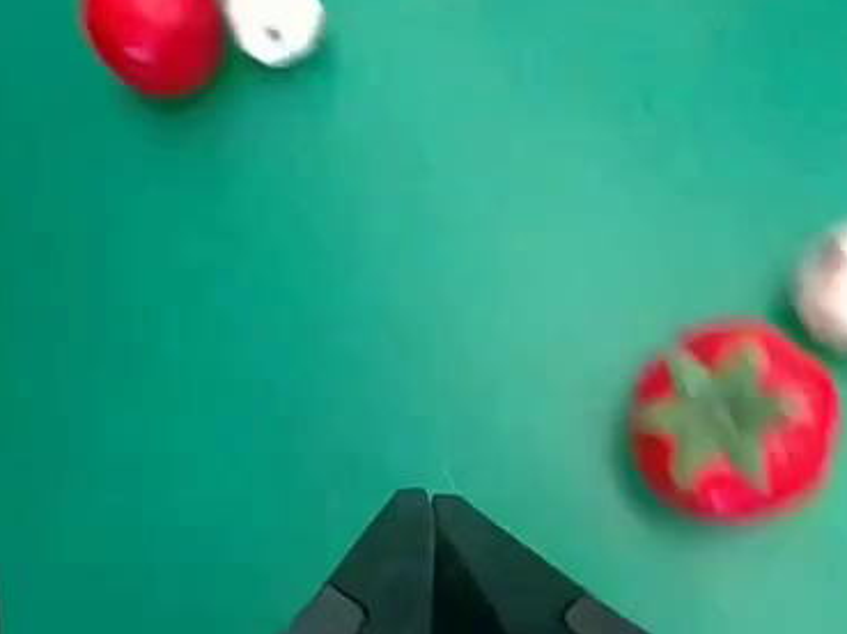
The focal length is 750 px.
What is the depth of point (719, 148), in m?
0.311
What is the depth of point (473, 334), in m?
0.322
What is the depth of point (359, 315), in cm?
33.7
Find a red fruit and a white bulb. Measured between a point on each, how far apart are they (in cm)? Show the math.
Red fruit: pixel (737, 391), depth ≈ 23.1 cm
White bulb: pixel (283, 35), depth ≈ 35.0 cm
Difference in the image plane ≈ 22.9 cm
Depth difference = 35.0 - 23.1 = 11.9 cm
Distance = √(difference in the image plane² + depth difference²) = √(22.9² + 11.9²) = 25.8 cm
